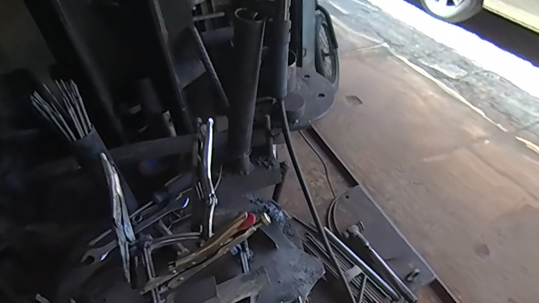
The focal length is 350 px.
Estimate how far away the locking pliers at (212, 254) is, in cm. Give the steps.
Opposite edges: (149, 291), (262, 213)
True size across the view ~ 17.5 cm
Apparent size = sqrt((262 - 149)**2 + (291 - 213)**2) = 137 px
Distance = focal length * true size / apparent size = 350 * 17.5 / 137 = 44.7 cm
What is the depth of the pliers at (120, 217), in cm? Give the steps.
Opposite edges: (101, 152), (130, 282)
True size across the view ~ 19.6 cm
Apparent size = sqrt((130 - 101)**2 + (282 - 152)**2) = 133 px
Distance = focal length * true size / apparent size = 350 * 19.6 / 133 = 51.6 cm
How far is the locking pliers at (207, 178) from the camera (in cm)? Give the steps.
Opposite edges: (206, 120), (210, 237)
True size across the view ~ 19.1 cm
Apparent size = sqrt((210 - 206)**2 + (237 - 120)**2) = 117 px
Distance = focal length * true size / apparent size = 350 * 19.1 / 117 = 57.1 cm
